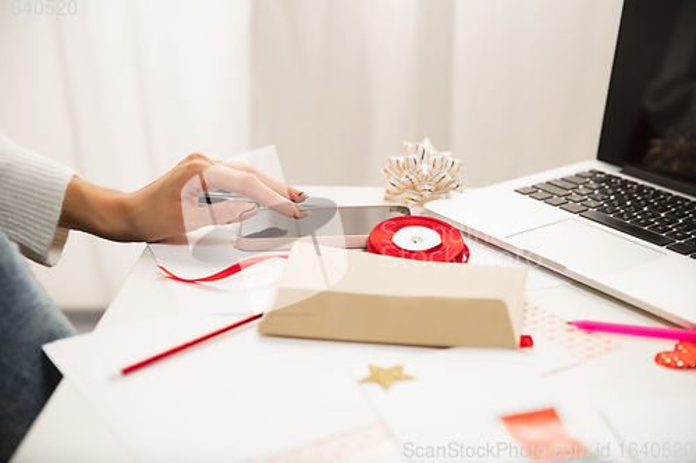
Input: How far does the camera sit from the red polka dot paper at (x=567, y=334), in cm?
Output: 53.2 cm.
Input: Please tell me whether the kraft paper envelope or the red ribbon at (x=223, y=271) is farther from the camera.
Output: The red ribbon.
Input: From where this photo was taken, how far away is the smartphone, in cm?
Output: 68.5 cm.
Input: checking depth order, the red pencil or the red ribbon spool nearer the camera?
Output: The red pencil.
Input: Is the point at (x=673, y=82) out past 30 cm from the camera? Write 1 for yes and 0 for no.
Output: 1
